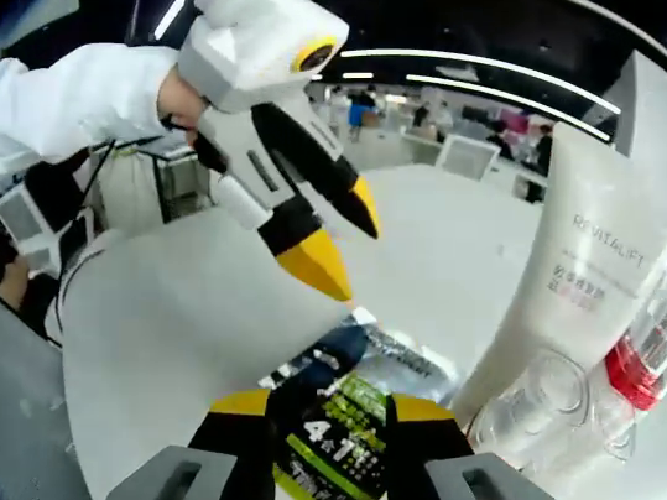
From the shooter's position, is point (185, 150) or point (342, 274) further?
point (185, 150)

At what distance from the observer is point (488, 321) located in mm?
237

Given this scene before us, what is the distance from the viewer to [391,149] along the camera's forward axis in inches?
94.94

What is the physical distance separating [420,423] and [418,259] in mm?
284

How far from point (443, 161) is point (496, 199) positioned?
3.179 feet

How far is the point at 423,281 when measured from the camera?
292mm

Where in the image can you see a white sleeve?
(71, 100)

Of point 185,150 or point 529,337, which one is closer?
point 529,337

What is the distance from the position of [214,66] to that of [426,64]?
4.619 metres

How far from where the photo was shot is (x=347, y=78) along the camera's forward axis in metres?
3.911

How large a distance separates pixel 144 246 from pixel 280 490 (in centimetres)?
37.1

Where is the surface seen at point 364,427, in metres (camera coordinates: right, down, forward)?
(0.020, 0.115, 0.142)

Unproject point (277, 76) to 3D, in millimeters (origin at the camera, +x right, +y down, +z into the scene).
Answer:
(-28, -89, 110)

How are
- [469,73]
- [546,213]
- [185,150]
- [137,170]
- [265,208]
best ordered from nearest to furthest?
[546,213]
[265,208]
[185,150]
[137,170]
[469,73]

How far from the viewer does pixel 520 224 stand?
0.521m

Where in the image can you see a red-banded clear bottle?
[645, 358]

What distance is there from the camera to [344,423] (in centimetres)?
14.5

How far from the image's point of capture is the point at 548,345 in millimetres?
65

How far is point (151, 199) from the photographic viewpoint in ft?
4.435
